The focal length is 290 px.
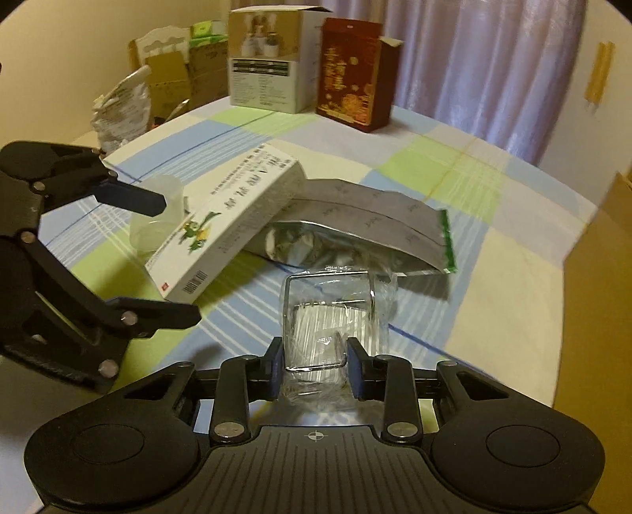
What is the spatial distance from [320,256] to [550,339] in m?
0.20

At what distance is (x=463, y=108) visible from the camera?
1.01 metres

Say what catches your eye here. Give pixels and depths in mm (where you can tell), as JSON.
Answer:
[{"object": "packet", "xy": [336, 316]}, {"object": "tabletop", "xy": [494, 285], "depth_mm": 212}, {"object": "foil pouch", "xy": [356, 225], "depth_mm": 191}]

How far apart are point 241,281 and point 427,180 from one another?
0.23 metres

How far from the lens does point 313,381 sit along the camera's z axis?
0.13 m

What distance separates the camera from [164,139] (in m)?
0.35

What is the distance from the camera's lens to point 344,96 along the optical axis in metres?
0.36

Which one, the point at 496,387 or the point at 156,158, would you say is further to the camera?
the point at 156,158

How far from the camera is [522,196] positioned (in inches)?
12.27

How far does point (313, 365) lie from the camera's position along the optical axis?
0.430ft

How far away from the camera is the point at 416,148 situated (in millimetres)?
357

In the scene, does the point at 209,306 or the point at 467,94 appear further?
the point at 467,94

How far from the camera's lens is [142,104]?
2.559ft

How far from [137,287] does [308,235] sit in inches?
5.21

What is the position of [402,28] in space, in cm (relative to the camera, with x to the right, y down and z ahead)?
(36.9, -101.2, 87.4)

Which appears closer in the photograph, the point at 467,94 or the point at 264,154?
the point at 264,154

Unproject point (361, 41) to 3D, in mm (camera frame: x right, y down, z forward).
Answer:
(61, -292, 287)

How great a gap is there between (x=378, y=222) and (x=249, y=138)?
0.24m
